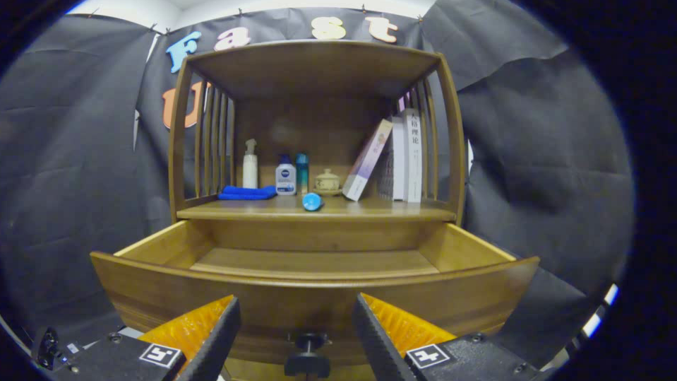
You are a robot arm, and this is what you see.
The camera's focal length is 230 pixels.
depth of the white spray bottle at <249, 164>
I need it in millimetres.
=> The distance from the camera to the white spray bottle at <249, 164> is 638 millimeters.
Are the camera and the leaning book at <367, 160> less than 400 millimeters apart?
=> no
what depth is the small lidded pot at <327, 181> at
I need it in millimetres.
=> The distance between the lens and the small lidded pot at <327, 181> is 630 millimeters.
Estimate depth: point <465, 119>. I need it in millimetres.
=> Looking through the camera, point <465, 119> is about 951 millimeters away.
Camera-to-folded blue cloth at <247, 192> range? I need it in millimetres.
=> The folded blue cloth at <247, 192> lies at roughly 544 millimeters from the camera.
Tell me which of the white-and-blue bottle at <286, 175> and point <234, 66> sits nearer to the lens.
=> Of point <234, 66> and the white-and-blue bottle at <286, 175>, the one nearer the lens is point <234, 66>.
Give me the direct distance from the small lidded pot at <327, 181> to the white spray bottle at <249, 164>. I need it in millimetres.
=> A string stretched from the small lidded pot at <327, 181> to the white spray bottle at <249, 164> would measure 240 millimeters.
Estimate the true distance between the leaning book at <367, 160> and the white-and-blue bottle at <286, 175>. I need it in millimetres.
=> The real-world distance between the leaning book at <367, 160> and the white-and-blue bottle at <286, 175> is approximately 253 millimeters.
